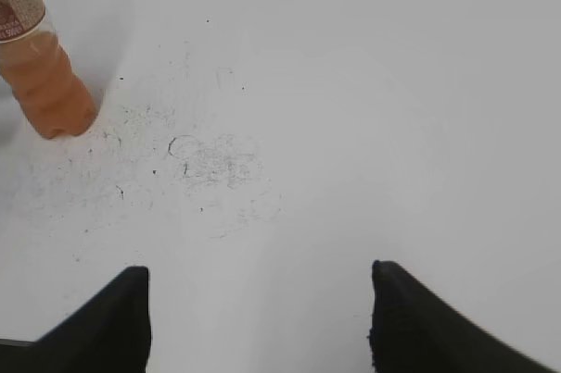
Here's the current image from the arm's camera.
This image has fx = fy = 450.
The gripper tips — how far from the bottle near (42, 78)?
around 338 mm
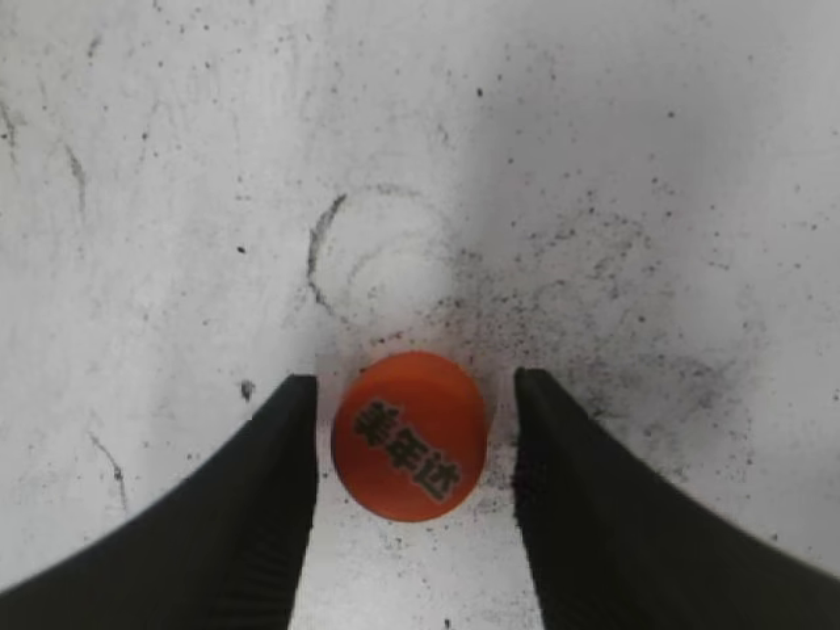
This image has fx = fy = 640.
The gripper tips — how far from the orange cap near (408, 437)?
around 6 mm
